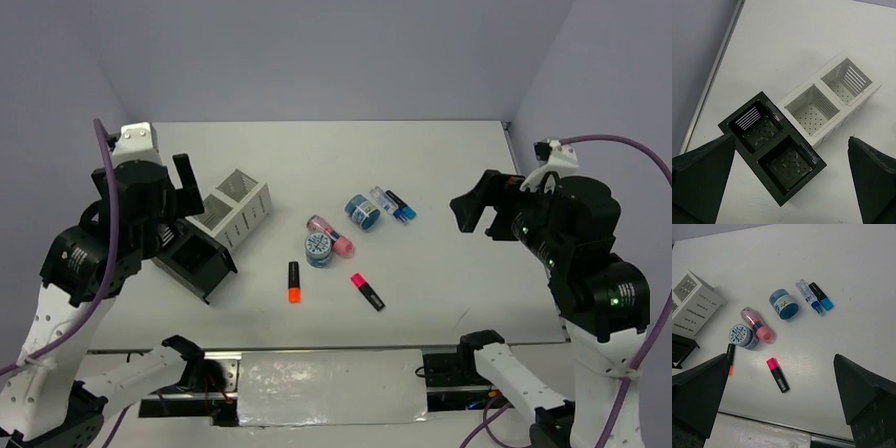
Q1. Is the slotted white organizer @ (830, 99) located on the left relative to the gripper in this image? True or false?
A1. false

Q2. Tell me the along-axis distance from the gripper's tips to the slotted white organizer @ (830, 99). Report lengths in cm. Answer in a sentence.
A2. The forward distance from the fingertips along the gripper's pointing direction to the slotted white organizer @ (830, 99) is 19.8 centimetres.

